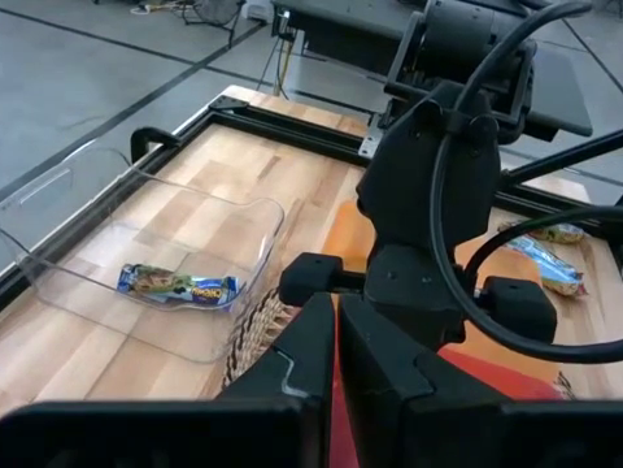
the spot at (x=112, y=74) or the spot at (x=598, y=389) nearer to camera
Answer in a sentence.

Between the spot at (x=112, y=74) and the spot at (x=598, y=389), the one that comes first in depth is the spot at (x=598, y=389).

From where the camera sits, does the spot at (x=199, y=173) lie nearer than the spot at (x=5, y=164)?

Yep

How far into the scene is the spot at (x=174, y=146), counting from the camera? Answer in a sentence.

The estimated depth of the spot at (x=174, y=146) from the camera is 675 millimetres.

Check whether the spot at (x=138, y=351) lies at a greater depth than the spot at (x=286, y=287).

Yep

Give an estimate of the distance between the spot at (x=138, y=351) and the spot at (x=598, y=389). Answer in a sentence.

The spot at (x=598, y=389) lies at a distance from the spot at (x=138, y=351) of about 508 millimetres.

